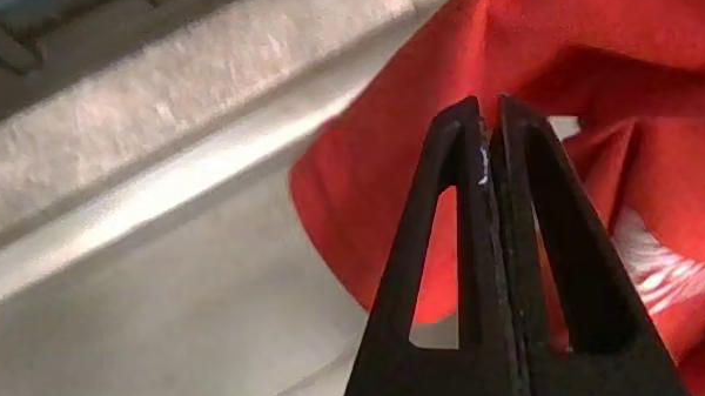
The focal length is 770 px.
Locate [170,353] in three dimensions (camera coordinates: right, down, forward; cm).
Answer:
(-23.4, 19.9, 101.8)

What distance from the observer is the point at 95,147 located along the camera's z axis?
777 mm

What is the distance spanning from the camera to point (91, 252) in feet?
3.419

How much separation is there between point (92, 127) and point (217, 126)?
0.123 meters

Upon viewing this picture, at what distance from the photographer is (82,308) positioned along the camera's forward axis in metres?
1.046

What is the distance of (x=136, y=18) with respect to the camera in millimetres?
771

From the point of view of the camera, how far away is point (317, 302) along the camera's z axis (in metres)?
1.026

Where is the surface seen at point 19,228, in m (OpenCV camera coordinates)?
(-0.322, 0.028, 0.766)

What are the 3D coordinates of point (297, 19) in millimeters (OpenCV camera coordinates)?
(-60, -196, 829)

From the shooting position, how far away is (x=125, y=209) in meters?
0.999

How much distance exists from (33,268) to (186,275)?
0.613 ft

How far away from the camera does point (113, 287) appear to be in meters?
1.053

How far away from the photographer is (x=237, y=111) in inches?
31.93

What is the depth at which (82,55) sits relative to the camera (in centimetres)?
77.2
